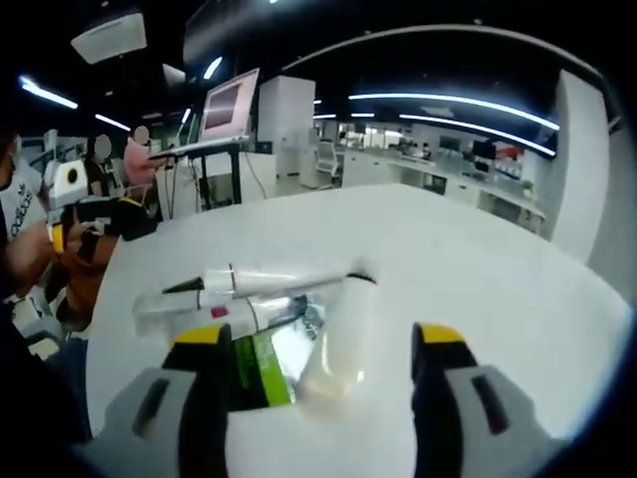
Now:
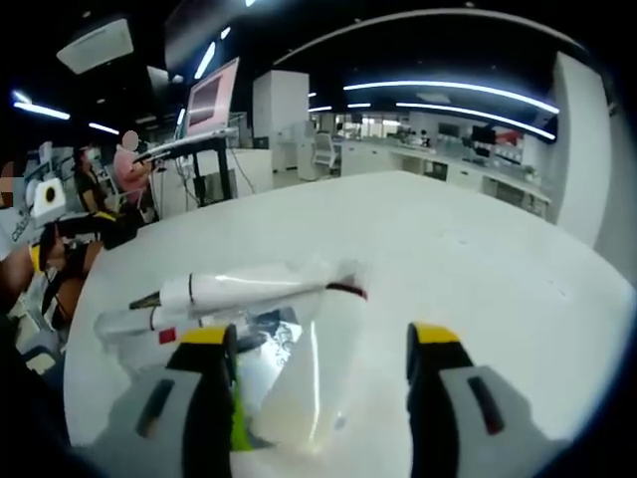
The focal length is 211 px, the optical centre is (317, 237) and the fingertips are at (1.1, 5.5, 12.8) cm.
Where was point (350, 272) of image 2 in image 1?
[366, 268]
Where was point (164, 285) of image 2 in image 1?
[206, 272]
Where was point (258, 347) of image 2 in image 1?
[290, 323]
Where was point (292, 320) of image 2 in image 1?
[318, 303]
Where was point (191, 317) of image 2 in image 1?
[235, 298]
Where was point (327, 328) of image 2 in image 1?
[348, 311]
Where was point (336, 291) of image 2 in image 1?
[356, 279]
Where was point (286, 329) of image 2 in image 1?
[313, 310]
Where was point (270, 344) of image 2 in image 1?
[301, 321]
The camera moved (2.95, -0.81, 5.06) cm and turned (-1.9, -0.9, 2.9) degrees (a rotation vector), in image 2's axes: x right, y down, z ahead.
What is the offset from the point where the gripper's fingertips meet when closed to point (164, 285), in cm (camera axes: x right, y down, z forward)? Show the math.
Match in image 1: (206, 272)
Lens distortion: too large to triangulate
Depth ≈ 16.2 cm
Right of the camera ≈ -15.0 cm
Down from the camera ≈ 4.7 cm
Offset = (right, down, depth) - fingertips = (-15.0, 4.7, 16.2) - (1.1, 5.5, 12.8) = (-16.1, -0.8, 3.4) cm
Would closing now pinch that exact spot? no
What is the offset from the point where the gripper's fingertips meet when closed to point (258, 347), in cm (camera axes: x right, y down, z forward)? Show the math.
Match in image 1: (290, 323)
Lens distortion: too large to triangulate
Depth ≈ 14.5 cm
Right of the camera ≈ -4.7 cm
Down from the camera ≈ 8.7 cm
Offset = (right, down, depth) - fingertips = (-4.7, 8.7, 14.5) - (1.1, 5.5, 12.8) = (-5.8, 3.2, 1.7) cm
Would closing now pinch that exact spot? no
